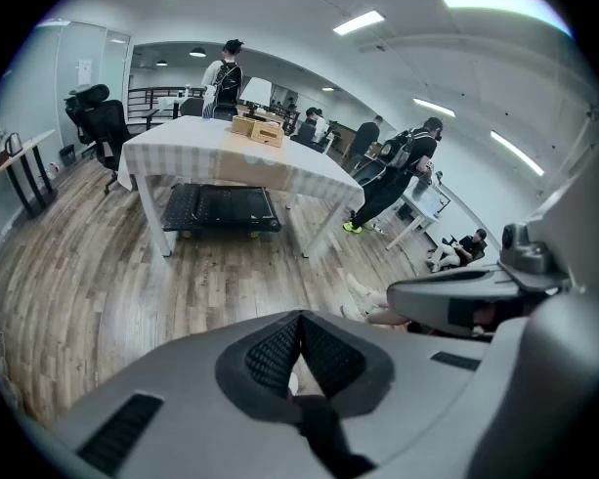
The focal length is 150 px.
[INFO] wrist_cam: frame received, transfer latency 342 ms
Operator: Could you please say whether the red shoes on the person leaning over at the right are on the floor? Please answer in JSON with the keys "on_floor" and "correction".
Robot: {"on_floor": true, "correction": "The shoes are bright yellow-green, not red."}
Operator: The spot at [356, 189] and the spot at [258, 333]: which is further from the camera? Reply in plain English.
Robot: Looking at the spot at [356, 189] and the spot at [258, 333], the one further back is the spot at [356, 189].
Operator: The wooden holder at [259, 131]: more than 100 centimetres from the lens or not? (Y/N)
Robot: N
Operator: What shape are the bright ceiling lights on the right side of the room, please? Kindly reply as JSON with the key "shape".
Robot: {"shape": "long rectangle"}
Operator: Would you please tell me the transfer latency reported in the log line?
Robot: The reported transfer latency is 342 ms.
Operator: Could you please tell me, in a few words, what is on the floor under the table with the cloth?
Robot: A black wheeled platform
